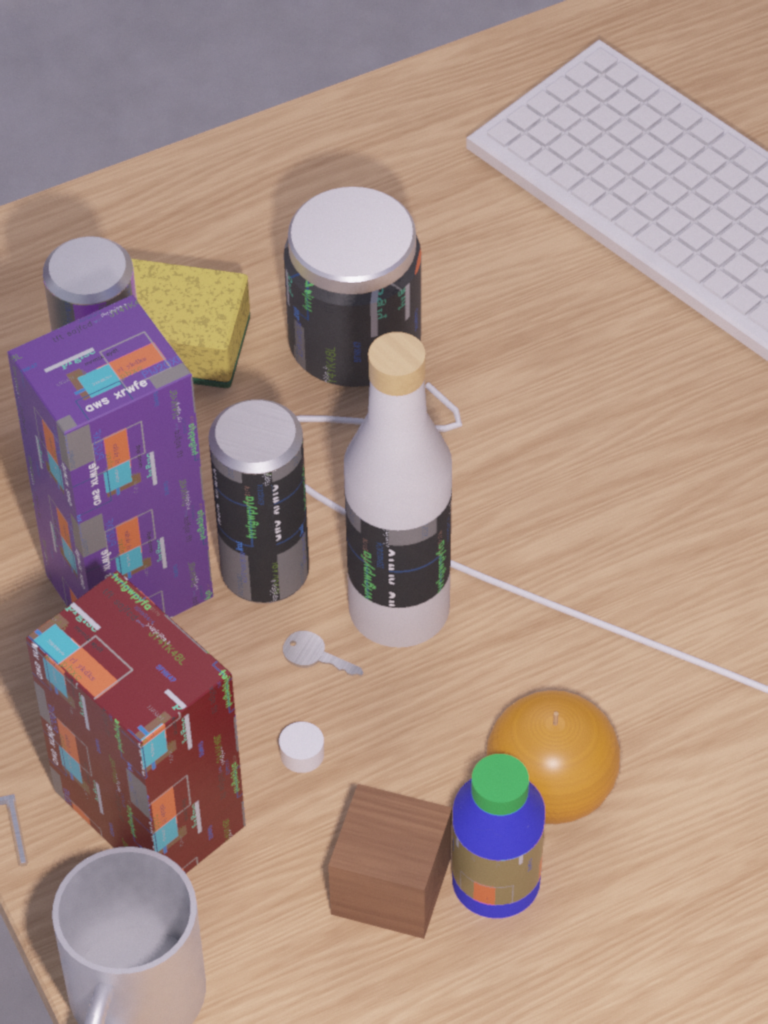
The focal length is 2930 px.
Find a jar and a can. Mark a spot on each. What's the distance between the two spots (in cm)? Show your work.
Jar: at (350, 281), depth ≈ 175.3 cm
Can: at (260, 500), depth ≈ 165.0 cm
Difference in the image plane ≈ 14.0 cm
Depth difference = 175.3 - 165.0 = 10.3 cm
Straight-line distance = √(difference in the image plane² + depth difference²) = √(14.0² + 10.3²) = 17.4 cm
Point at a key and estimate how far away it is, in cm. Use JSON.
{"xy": [314, 653], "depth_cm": 171.0}
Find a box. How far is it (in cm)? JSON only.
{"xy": [138, 725], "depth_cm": 150.1}
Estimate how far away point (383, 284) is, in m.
1.762
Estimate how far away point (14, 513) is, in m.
1.778
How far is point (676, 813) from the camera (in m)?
1.646
